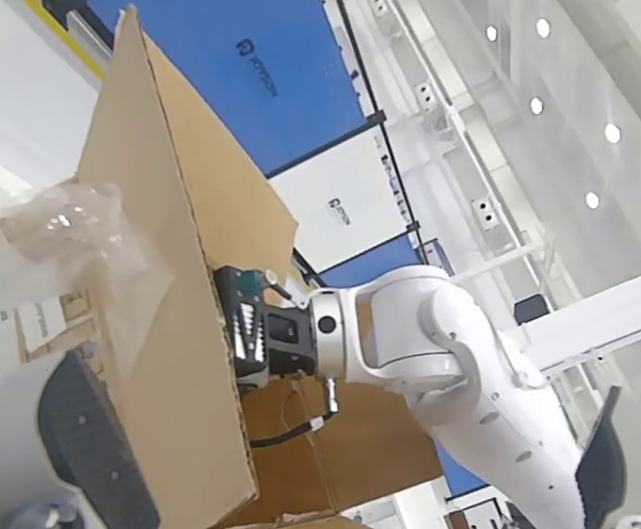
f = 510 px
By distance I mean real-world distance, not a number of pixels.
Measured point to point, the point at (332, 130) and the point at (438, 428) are 307.9 cm apart.
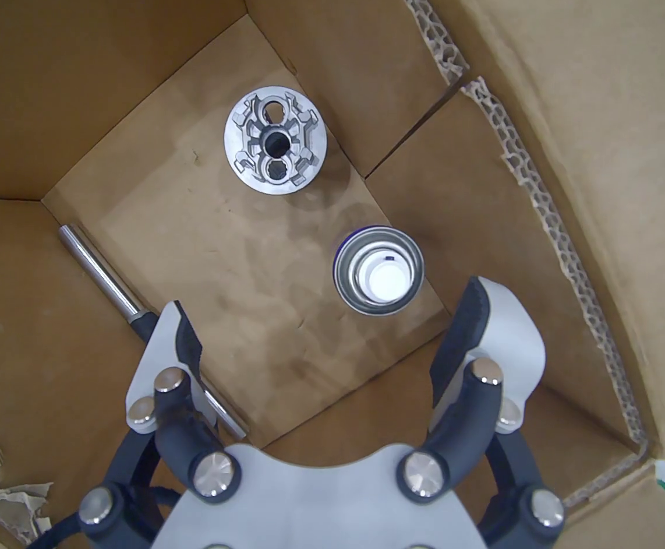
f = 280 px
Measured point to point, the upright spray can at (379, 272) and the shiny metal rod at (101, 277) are 21.6 cm apart.
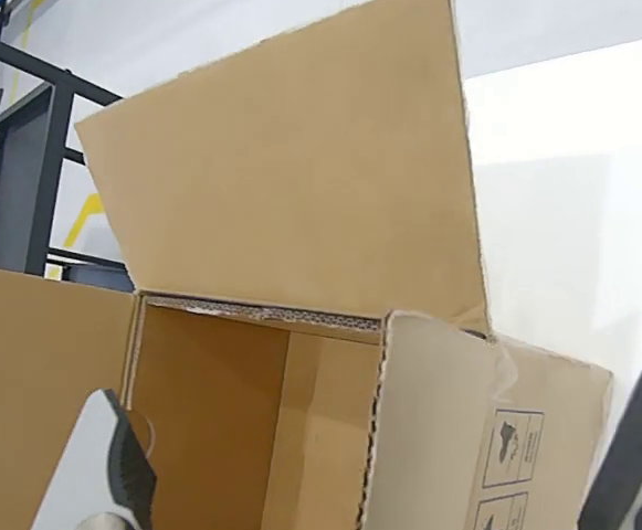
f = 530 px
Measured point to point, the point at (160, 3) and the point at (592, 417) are 260.0 cm apart.
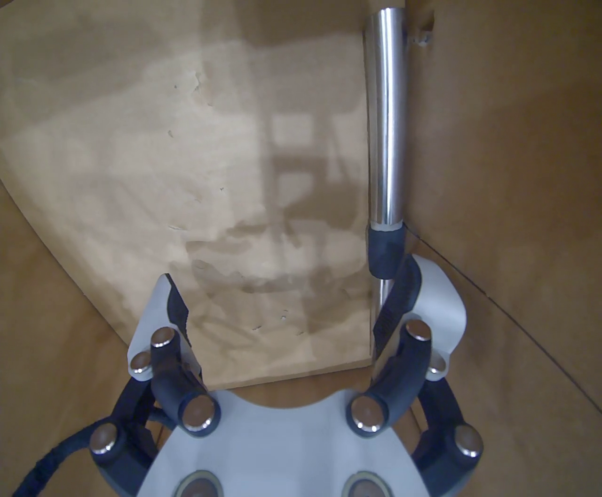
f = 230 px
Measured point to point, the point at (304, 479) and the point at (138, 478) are 4.9 cm apart.
